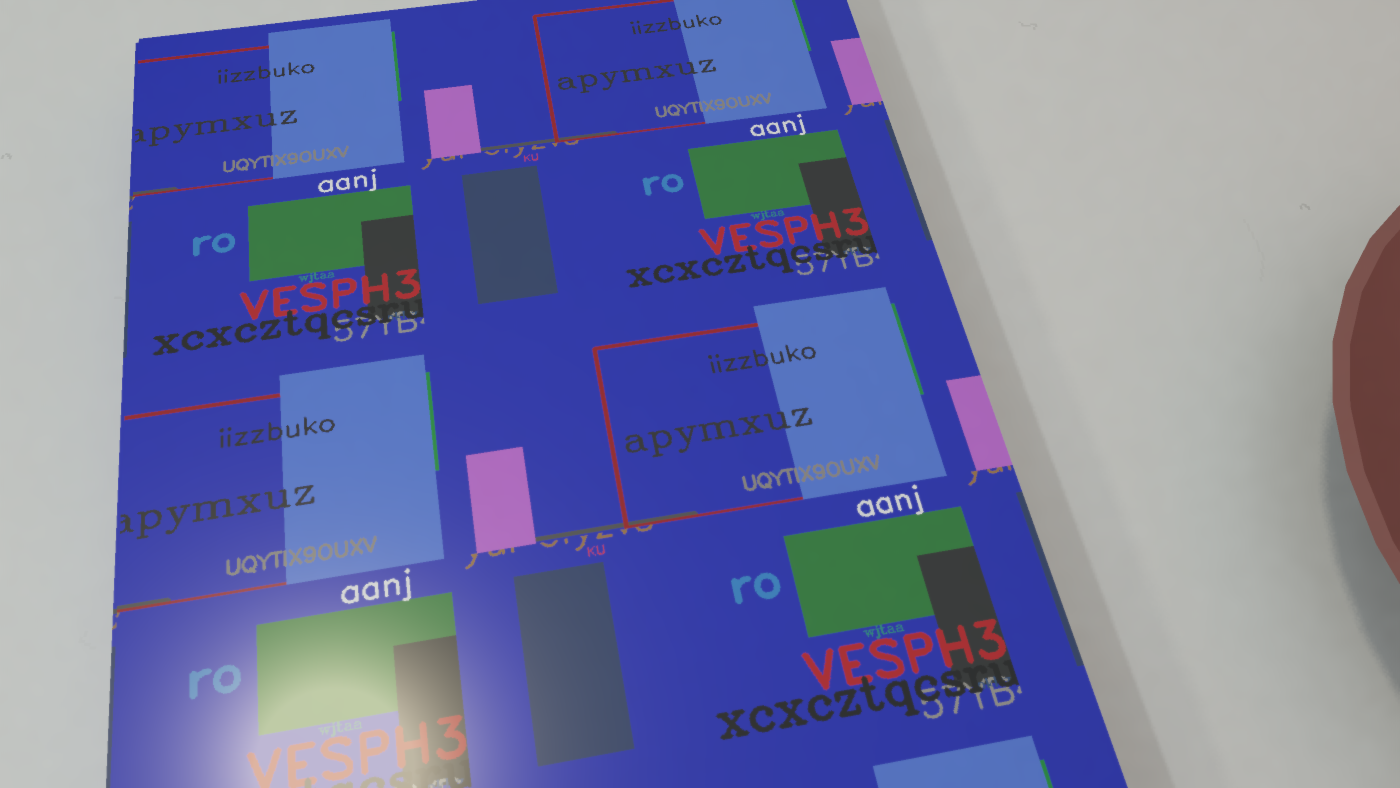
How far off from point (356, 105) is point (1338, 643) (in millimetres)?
213

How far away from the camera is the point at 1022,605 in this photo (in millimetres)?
211

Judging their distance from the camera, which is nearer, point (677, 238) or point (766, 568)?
point (766, 568)

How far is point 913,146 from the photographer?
0.930 feet

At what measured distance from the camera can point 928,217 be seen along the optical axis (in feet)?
0.896

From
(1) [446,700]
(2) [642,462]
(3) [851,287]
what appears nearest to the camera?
(1) [446,700]

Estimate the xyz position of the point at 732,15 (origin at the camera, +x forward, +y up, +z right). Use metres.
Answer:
(0.279, 0.082, 0.007)

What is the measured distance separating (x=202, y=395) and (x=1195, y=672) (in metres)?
0.181

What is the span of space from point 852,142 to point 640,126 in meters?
0.043

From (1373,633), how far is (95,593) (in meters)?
0.226

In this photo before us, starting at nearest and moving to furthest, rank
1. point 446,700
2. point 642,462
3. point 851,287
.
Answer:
1. point 446,700
2. point 642,462
3. point 851,287

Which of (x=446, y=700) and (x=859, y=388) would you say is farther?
(x=859, y=388)

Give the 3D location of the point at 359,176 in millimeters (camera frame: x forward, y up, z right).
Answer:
(253, 43, -67)

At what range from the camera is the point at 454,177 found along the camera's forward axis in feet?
0.833

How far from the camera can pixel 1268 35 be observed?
0.304 m

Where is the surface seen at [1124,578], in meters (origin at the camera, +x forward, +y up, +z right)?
(0.232, -0.033, 0.077)

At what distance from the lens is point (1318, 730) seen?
0.717ft

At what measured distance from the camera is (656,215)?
250 millimetres

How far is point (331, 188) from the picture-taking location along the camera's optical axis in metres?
0.252

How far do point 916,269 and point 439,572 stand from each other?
0.105m

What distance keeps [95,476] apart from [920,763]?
156 mm

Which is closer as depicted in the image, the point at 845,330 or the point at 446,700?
the point at 446,700

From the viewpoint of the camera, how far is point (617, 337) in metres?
0.235
